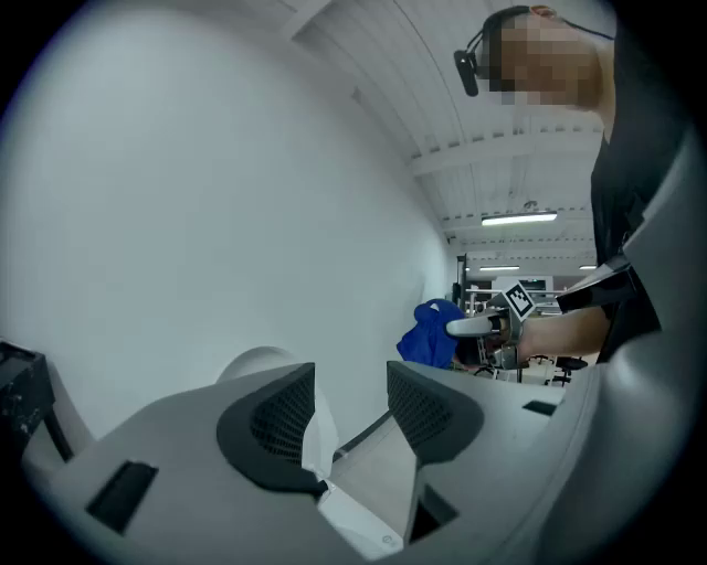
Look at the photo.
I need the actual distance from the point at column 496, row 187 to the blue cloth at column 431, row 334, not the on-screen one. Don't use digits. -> two hundred sixty-two centimetres
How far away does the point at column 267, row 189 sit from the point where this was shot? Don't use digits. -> fifty-three centimetres
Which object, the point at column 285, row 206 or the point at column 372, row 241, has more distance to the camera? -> the point at column 372, row 241
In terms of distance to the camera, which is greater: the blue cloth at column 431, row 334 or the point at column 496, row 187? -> the point at column 496, row 187
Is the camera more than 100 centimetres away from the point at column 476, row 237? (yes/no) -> yes
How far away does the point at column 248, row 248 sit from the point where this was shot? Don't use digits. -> forty-nine centimetres
